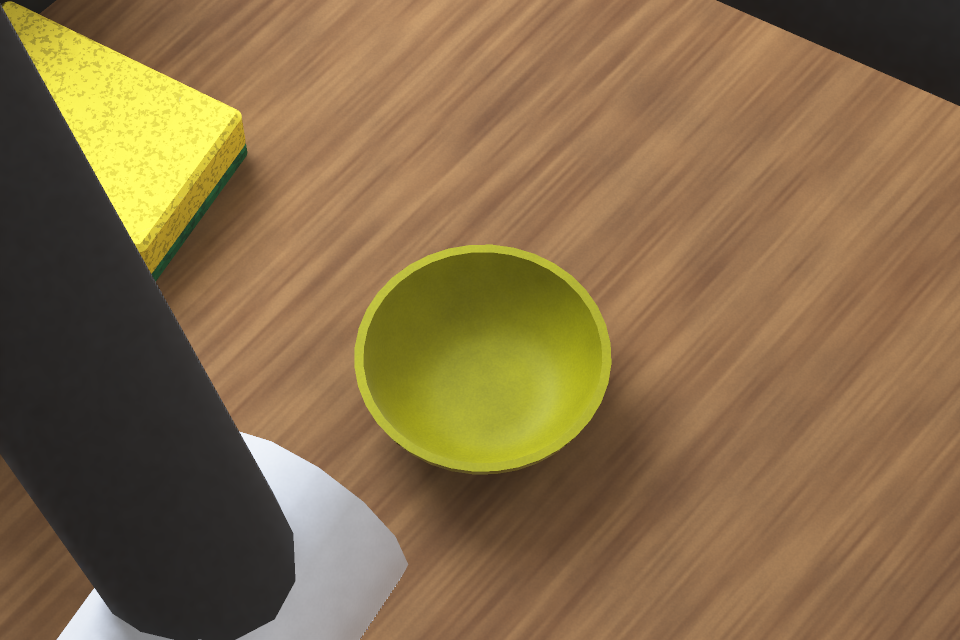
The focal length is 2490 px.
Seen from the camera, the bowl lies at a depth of 84 cm.
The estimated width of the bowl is 8 cm.
